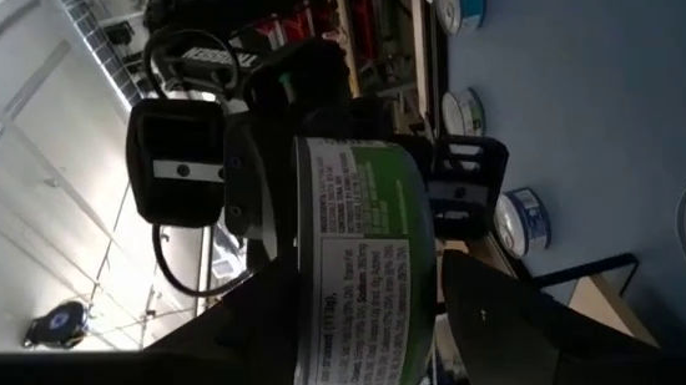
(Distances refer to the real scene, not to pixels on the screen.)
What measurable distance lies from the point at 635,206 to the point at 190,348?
0.37 m

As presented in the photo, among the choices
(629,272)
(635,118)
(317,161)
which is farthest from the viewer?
(629,272)

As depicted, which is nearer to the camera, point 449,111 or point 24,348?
point 449,111

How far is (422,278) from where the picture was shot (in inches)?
4.02

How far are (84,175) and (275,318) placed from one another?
3871 mm

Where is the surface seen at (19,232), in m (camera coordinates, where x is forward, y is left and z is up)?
(2.591, 2.090, -0.258)

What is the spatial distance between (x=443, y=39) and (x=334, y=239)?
24.90 inches

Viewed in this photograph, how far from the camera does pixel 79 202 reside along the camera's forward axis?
3.06 meters

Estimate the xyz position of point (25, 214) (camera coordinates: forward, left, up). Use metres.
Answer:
(2.666, 2.108, -0.149)

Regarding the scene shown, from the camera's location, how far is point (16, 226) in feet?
8.47

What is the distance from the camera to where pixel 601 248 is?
1.254 feet

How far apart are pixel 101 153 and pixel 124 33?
1.42m

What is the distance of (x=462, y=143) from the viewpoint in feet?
0.66

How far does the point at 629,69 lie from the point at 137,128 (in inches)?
12.90

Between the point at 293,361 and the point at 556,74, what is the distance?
391 millimetres

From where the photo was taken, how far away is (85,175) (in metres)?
3.32

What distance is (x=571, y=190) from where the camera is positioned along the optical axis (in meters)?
0.41

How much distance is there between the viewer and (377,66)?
12.553 ft

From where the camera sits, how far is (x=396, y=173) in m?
0.11

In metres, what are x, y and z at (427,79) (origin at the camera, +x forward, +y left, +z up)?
(0.754, -0.157, 0.212)

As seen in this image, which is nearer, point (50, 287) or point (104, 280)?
point (50, 287)

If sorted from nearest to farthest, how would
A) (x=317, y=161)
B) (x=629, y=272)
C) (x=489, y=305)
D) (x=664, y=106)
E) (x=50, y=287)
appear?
(x=489, y=305) → (x=317, y=161) → (x=664, y=106) → (x=629, y=272) → (x=50, y=287)
